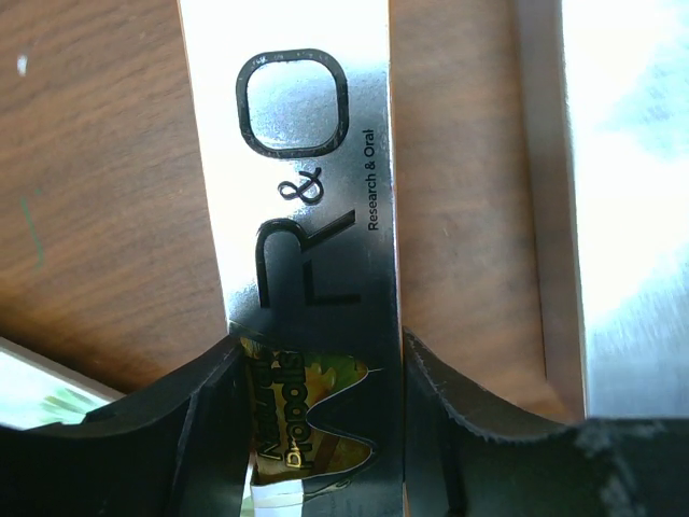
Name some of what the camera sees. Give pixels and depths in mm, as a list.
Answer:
- silver toothpaste carton (307, 183): 100 mm

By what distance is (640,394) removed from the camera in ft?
0.46

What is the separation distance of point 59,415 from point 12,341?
4.1 centimetres

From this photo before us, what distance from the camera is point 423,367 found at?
0.10 metres

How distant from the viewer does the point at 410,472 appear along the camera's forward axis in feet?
0.33

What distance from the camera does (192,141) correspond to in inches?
6.36

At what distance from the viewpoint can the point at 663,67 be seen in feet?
0.36

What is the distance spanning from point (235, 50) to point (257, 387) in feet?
0.28

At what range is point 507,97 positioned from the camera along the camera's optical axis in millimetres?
150

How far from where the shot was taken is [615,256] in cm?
12.8

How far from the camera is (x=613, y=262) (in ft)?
0.42

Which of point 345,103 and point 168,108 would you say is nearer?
point 345,103

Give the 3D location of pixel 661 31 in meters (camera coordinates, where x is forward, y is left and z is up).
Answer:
(0.109, -0.081, 0.060)

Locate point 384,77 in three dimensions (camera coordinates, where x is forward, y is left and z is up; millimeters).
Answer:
(94, -7, 41)

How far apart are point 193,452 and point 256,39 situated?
0.285 feet

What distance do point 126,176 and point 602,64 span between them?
0.17 metres

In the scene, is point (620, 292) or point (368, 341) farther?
point (620, 292)
